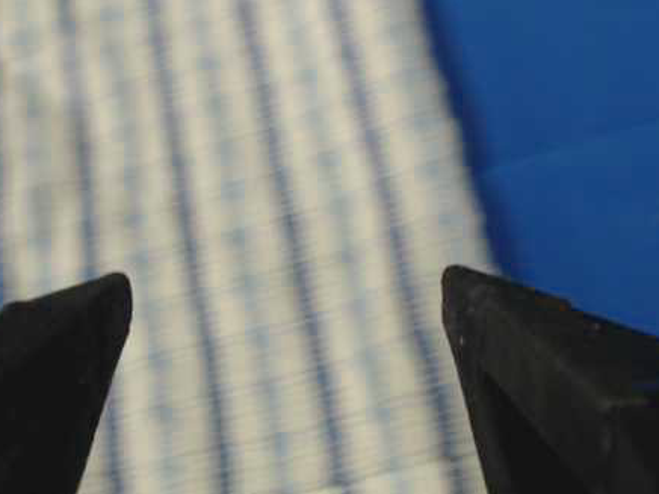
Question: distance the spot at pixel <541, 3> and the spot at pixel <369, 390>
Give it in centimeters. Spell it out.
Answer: Eleven centimetres.

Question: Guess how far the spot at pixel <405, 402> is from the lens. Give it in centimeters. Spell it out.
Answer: Twenty-three centimetres.

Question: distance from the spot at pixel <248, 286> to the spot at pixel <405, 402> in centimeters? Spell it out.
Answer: Five centimetres.

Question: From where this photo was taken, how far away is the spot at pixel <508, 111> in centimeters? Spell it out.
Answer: Twenty-five centimetres.

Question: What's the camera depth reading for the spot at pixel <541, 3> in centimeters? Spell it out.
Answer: Twenty-five centimetres.

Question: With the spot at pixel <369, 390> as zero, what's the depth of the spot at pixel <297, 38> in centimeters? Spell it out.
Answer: Three centimetres.

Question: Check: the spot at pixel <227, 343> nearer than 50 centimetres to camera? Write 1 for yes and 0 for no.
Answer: 1

